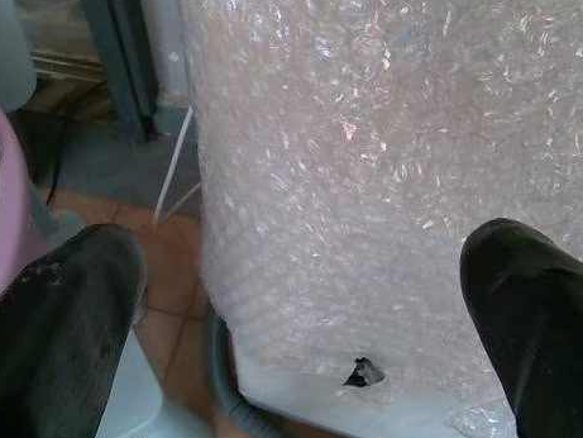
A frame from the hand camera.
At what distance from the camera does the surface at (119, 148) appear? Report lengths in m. 1.035 meters
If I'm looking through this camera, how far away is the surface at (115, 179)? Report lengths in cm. 99.5 centimeters
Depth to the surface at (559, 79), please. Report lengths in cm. 14.3 centimeters
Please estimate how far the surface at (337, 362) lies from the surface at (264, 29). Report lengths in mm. 191 millimeters
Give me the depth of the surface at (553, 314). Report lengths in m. 0.072 meters
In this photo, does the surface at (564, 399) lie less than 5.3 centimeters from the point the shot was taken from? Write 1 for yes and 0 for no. 0
